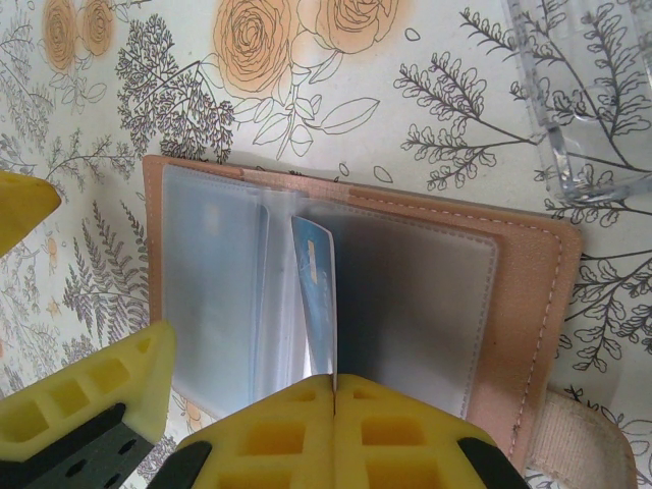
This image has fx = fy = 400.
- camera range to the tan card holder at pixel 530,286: 3.5 inches
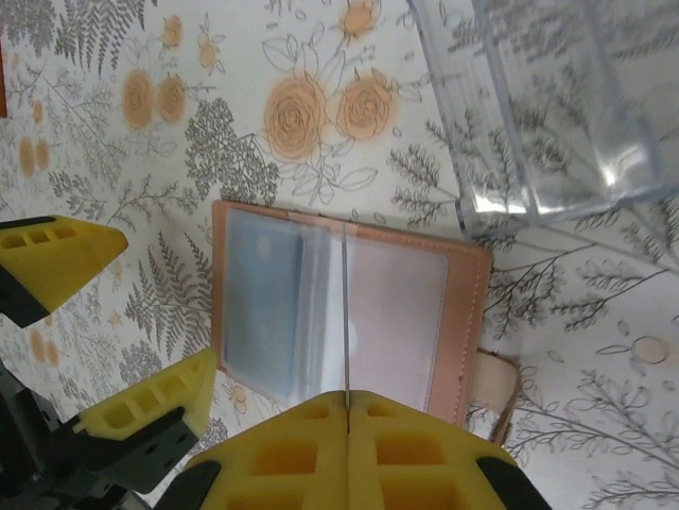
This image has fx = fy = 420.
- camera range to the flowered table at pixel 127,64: 11.3 inches
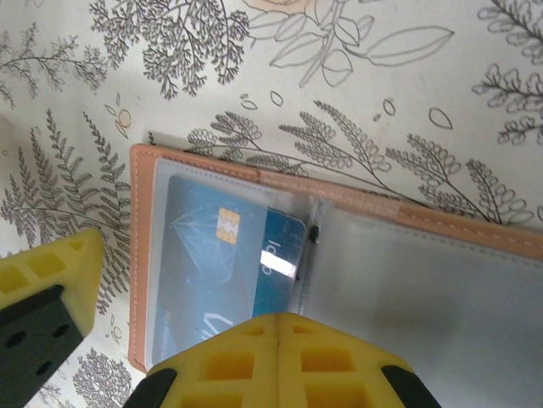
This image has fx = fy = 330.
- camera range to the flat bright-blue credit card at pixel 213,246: 4.8 inches
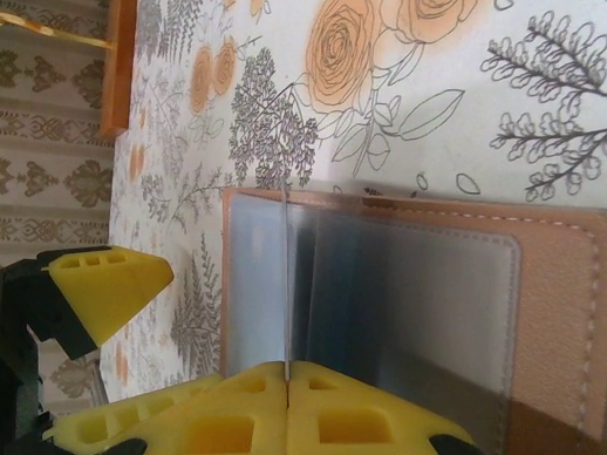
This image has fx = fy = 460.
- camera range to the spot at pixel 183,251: 11.0 inches
